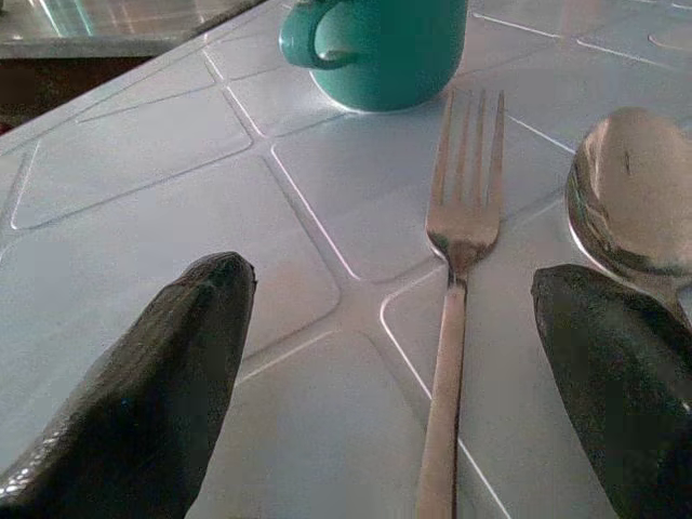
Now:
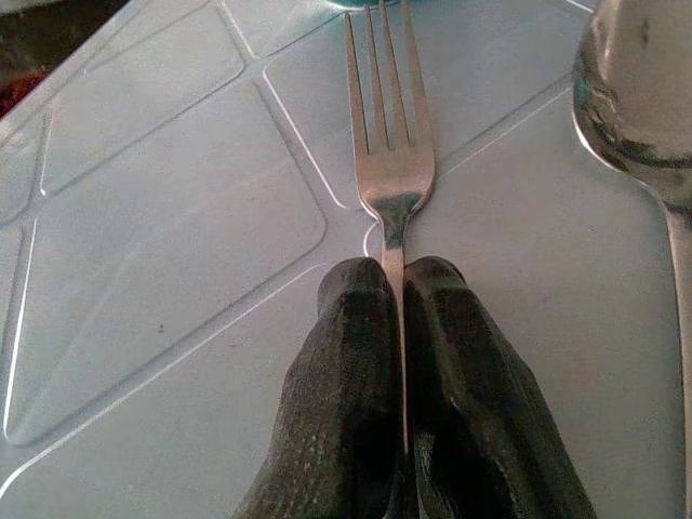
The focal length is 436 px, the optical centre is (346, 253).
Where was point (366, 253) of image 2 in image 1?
[383, 324]
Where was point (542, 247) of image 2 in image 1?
hidden
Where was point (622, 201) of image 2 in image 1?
hidden
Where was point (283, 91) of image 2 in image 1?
[292, 169]
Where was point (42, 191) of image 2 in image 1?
[13, 226]
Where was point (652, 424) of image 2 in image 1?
out of view
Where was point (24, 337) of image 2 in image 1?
out of view
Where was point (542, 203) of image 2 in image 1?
hidden
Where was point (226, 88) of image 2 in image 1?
[232, 158]
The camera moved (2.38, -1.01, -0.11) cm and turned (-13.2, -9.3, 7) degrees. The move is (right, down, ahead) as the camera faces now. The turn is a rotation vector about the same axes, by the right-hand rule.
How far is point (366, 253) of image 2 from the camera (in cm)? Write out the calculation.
Same point in image 1: (383, 324)
Lens distortion: small
Corrected for the turn = (383, 324) rotated by (13.2, 9.3, -7) degrees = (458, 214)
Shift in x = 458 - 366 = 92 px
Pixels from centre = 458 - 346 = 112 px
Depth = (focal length * move right - pixels from centre * move ahead) / shift = (436 * 2.38 - 112 * (-0.11)) / 92 = (1037.68 - (-12.32)) / 92 = 1050 / 92 = 11.4 cm
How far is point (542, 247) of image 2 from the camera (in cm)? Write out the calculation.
Same point in image 1: hidden, so can't triangulate
Depth: about 10.0 cm
